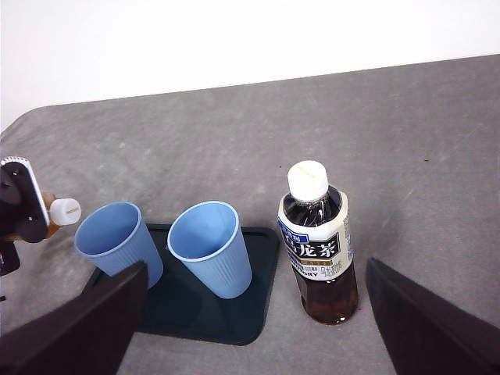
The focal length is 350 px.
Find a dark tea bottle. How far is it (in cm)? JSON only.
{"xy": [313, 220], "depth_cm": 28.0}
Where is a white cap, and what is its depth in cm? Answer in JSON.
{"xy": [308, 180], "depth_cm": 26.9}
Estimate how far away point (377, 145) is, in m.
0.57
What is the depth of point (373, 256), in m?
0.44
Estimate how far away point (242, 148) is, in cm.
65.3
